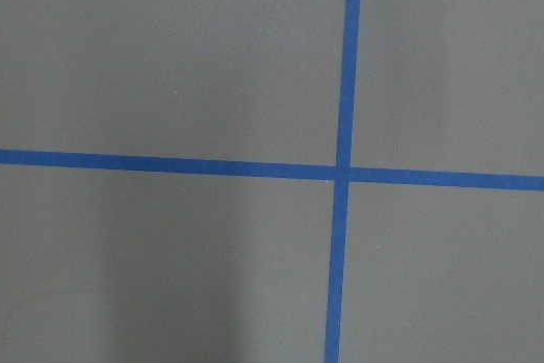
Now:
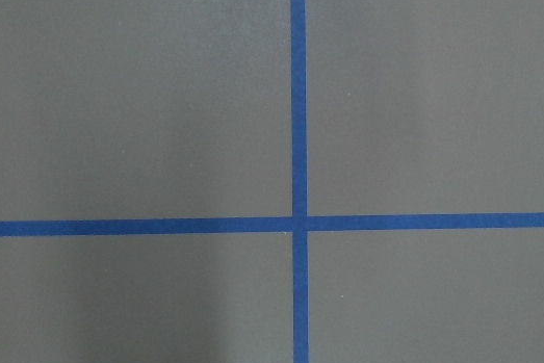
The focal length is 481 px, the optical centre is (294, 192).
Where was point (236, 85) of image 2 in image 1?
[289, 32]
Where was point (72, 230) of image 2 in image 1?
[123, 164]
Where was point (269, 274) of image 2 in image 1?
[309, 220]
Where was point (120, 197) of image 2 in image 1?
[170, 135]
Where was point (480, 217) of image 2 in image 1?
[521, 179]
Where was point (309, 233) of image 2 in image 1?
[351, 183]
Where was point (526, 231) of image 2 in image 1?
out of view
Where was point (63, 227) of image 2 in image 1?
[115, 161]
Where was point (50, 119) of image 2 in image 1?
[107, 55]
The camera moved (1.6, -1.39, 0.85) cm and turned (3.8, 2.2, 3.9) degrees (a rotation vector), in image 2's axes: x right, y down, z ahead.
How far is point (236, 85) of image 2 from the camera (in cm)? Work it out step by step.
Same point in image 1: (289, 32)
Lens distortion: small
Corrected for the turn = (289, 32) rotated by (-3.8, -2.2, -3.9) degrees = (261, 68)
Disparity in x = 261 - 236 = 25 px
Pixels from centre = 261 - 294 = -33 px
Depth = (focal length * move right - pixels from centre * move ahead) / disparity = (481 * 1.6 - (-33) * 0.85) / 25 = (769.6 - (-28.05)) / 25 = 797.65 / 25 = 31.9 cm
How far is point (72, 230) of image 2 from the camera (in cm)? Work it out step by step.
Same point in image 1: (123, 164)
Lens distortion: small
Corrected for the turn = (123, 164) rotated by (-3.8, -2.2, -3.9) degrees = (102, 208)
Disparity in x = 102 - 72 = 30 px
Pixels from centre = 102 - 294 = -192 px
Depth = (focal length * move right - pixels from centre * move ahead) / disparity = (481 * 1.6 - (-192) * 0.85) / 30 = (769.6 - (-163.2)) / 30 = 932.8 / 30 = 31.1 cm
